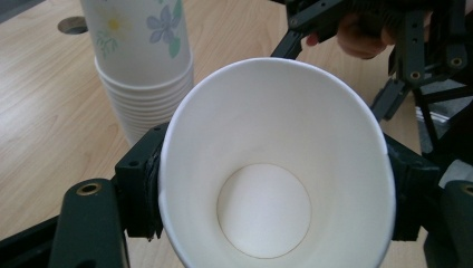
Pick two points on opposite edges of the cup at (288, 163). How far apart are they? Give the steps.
True size ≈ 6.8 cm
Edge pixels: (161, 163), (388, 163)
Size in the image = 388 - 161 = 227 px
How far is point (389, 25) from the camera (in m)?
0.165
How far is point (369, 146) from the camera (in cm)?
7.7
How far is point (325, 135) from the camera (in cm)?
9.1
